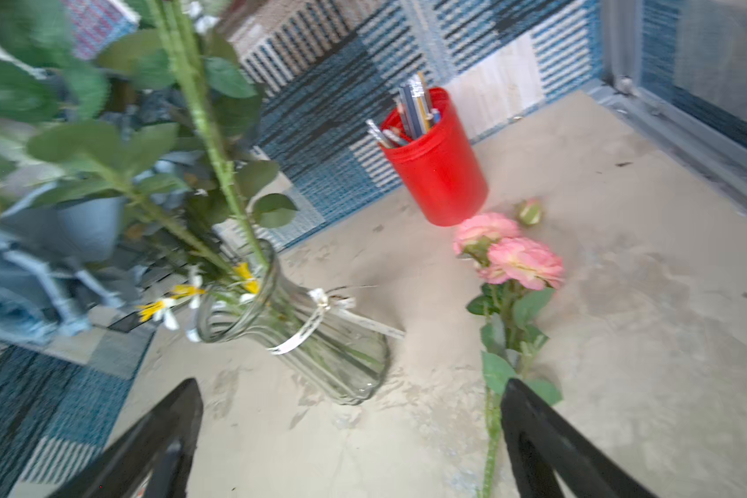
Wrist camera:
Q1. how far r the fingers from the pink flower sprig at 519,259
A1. 259 mm

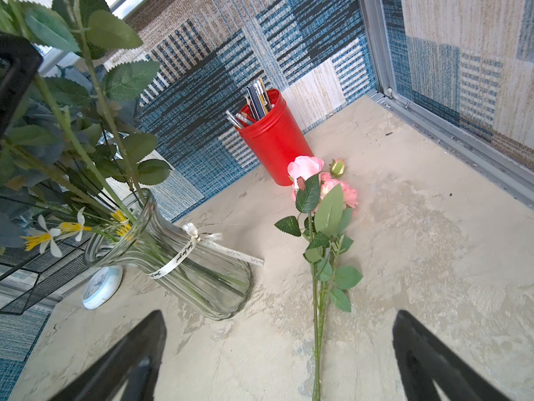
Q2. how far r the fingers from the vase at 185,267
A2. 249 mm

